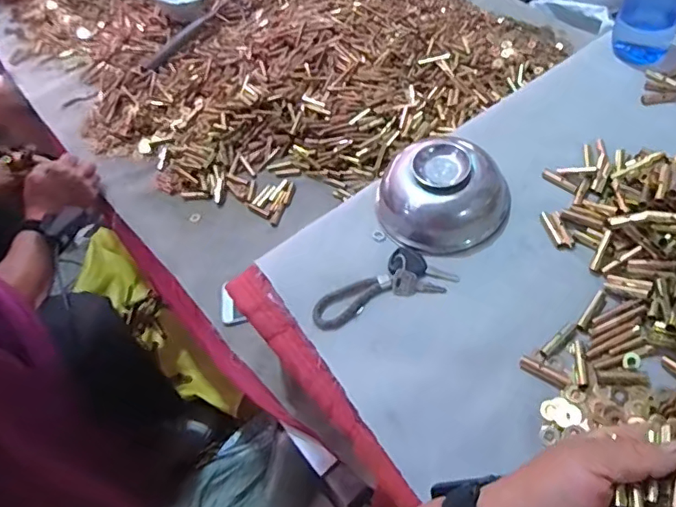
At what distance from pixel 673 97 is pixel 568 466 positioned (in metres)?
0.502

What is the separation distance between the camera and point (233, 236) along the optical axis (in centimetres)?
86.9

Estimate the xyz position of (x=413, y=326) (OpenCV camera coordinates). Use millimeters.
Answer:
(73, 68, 485)

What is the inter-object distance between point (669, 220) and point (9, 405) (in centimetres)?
90.5

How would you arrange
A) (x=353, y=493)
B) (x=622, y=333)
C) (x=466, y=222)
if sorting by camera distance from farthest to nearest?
(x=353, y=493), (x=466, y=222), (x=622, y=333)

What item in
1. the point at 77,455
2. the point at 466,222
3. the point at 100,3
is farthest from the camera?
the point at 100,3

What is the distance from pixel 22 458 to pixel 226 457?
0.298 meters

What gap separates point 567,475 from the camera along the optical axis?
0.966 feet

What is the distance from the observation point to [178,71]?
3.644ft

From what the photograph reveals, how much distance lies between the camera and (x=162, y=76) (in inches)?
43.51

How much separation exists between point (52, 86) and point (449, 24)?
831 millimetres

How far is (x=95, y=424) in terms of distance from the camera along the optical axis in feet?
3.231

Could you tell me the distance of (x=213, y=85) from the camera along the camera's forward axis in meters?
1.063

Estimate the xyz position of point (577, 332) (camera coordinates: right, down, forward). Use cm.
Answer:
(21.6, 7.2, 44.0)

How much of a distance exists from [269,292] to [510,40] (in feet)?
2.512

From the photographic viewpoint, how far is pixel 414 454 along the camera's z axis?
0.417 meters

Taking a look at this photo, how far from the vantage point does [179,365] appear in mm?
1167

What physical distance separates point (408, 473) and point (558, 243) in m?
0.259

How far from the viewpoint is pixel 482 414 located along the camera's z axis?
426 mm

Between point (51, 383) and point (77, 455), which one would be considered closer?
point (51, 383)

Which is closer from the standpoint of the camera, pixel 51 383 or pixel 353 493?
pixel 353 493

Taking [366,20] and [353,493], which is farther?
[366,20]

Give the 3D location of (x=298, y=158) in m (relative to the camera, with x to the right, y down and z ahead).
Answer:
(-0.059, -0.166, 0.931)
